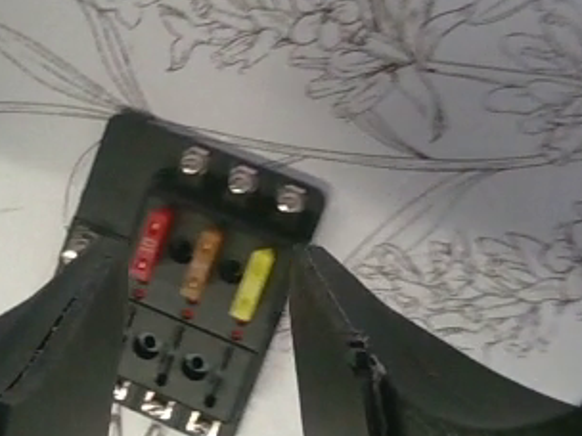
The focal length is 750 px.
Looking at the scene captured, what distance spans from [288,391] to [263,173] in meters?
0.068

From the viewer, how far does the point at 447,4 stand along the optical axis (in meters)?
0.215

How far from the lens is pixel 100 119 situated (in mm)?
229

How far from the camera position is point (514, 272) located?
22.4 cm

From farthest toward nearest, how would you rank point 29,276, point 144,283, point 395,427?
point 29,276
point 144,283
point 395,427

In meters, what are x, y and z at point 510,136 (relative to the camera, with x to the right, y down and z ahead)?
(0.061, -0.023, 0.219)

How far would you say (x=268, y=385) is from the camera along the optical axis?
0.235 metres

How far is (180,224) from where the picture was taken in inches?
8.40

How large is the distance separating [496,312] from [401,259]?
0.031 m

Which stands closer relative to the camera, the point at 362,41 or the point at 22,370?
the point at 22,370

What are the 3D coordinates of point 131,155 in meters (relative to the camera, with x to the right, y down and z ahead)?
(-0.049, -0.019, 0.225)

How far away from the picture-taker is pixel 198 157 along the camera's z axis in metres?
0.220

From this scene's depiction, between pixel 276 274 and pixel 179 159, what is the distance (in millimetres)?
46

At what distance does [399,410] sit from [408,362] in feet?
0.055

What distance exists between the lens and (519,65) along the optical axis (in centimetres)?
21.6

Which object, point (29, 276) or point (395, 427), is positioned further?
point (29, 276)

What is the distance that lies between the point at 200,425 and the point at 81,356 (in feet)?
0.476

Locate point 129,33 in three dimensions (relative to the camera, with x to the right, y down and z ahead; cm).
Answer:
(-5.0, -5.7, 22.5)

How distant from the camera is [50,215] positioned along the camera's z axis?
0.770 ft

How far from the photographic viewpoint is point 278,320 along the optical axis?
0.214 m

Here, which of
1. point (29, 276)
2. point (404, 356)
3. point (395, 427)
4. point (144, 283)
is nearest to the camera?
point (395, 427)

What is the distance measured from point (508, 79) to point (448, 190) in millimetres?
35
